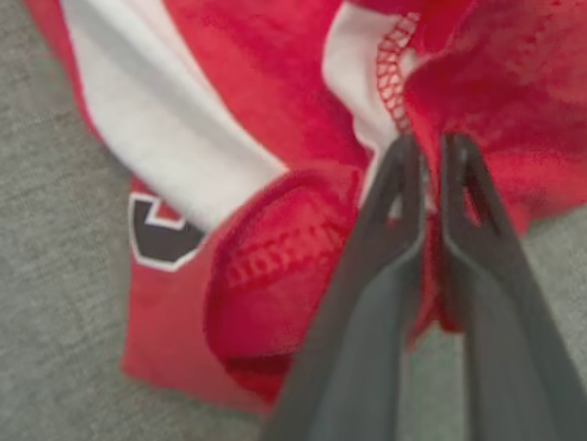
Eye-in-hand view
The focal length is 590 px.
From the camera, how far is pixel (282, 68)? 0.111 metres
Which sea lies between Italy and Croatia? The Adriatic Sea
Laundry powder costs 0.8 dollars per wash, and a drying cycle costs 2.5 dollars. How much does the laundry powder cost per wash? 0.8 dollars
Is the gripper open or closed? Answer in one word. Closed
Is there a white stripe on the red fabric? Yes, the red fabric has a white stripe on it.
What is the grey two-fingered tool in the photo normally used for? Gripping and picking things up
